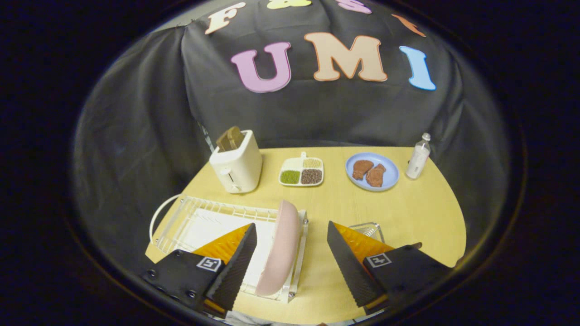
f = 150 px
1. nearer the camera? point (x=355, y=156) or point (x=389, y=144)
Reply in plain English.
Point (x=355, y=156).
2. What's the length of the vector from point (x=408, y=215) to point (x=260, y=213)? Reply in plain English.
Looks like 0.445 m.
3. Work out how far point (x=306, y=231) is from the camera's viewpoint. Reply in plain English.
It's roughly 0.342 m from the lens.
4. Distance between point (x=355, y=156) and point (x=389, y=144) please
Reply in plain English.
Just about 0.312 m.
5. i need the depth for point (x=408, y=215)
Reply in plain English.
0.317 m from the camera.
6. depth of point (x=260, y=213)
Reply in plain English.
Maybe 0.411 m.
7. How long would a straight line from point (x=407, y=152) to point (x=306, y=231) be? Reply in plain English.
Around 0.633 m.
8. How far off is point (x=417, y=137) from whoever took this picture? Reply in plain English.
Estimated at 0.565 m.
